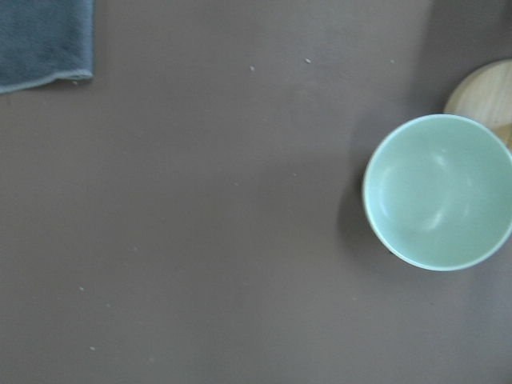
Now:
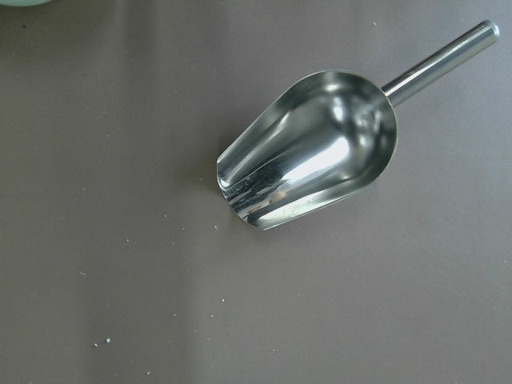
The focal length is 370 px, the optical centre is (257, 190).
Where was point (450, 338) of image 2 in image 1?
out of view
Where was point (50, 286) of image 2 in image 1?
out of view
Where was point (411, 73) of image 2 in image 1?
out of view
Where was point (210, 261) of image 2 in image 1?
out of view
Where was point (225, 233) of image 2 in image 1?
out of view
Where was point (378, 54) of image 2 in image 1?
out of view
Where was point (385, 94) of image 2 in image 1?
out of view
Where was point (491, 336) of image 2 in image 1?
out of view
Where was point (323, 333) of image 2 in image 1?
out of view
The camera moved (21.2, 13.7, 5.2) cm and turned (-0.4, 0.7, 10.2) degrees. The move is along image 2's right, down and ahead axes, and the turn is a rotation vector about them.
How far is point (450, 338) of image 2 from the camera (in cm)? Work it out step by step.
Same point in image 1: out of view, so can't triangulate
Depth ≈ 32.5 cm
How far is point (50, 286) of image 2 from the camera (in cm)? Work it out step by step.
Same point in image 1: out of view, so can't triangulate
Depth ≈ 31.0 cm
